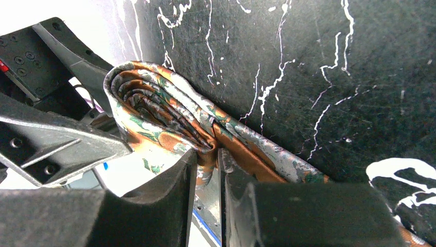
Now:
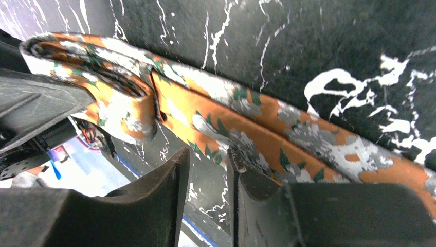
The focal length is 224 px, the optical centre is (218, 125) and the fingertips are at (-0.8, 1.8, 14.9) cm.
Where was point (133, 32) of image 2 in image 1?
[181, 65]
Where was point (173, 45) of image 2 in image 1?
[219, 85]
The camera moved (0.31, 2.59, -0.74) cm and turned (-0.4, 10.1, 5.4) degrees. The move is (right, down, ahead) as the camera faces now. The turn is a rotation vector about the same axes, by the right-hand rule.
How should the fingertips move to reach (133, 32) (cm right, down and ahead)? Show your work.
In image 1: (181, 65)
Lens distortion: small
Corrected for the turn = (181, 65) rotated by (0.4, -10.1, -5.4) degrees = (133, 66)
Disparity in y = 66 − 32 = 34 px
Pixels from centre = 66 − 125 = -59 px
Depth = (focal length × move down − pixels from centre × move ahead) / disparity = (224 × 2.59 − (-59) × (-0.74)) / 34 = (580.16 − 43.66) / 34 = 536.5 / 34 = 15.8 cm
Right of the camera = (x − centre x) × depth / focal length = (133 − 218) × 15.8 / 224 = -6.0 cm
Down from the camera = (y − centre y) × depth / focal length = (32 − 125) × 15.8 / 224 = -6.6 cm
From the fingertips = (right, down, depth) − fingertips = (-6.0, -6.6, 15.8) − (-0.8, 1.8, 14.9) = (-5.2, -8.4, 0.9) cm
Between the fingers? no
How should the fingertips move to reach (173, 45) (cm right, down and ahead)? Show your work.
In image 1: (219, 85)
Lens distortion: small
Corrected for the turn = (219, 85) rotated by (0.4, -10.1, -5.4) degrees = (175, 85)
Disparity in y = 85 − 45 = 40 px
Pixels from centre = 85 − 125 = -40 px
Depth = (focal length × move down − pixels from centre × move ahead) / disparity = (224 × 2.59 − (-40) × (-0.74)) / 40 = (580.16 − 29.6) / 40 = 550.56 / 40 = 13.8 cm
Right of the camera = (x − centre x) × depth / focal length = (173 − 218) × 13.8 / 224 = -2.8 cm
Down from the camera = (y − centre y) × depth / focal length = (45 − 125) × 13.8 / 224 = -4.9 cm
From the fingertips = (right, down, depth) − fingertips = (-2.8, -4.9, 13.8) − (-0.8, 1.8, 14.9) = (-2.0, -6.7, -1.1) cm
Between the fingers? no
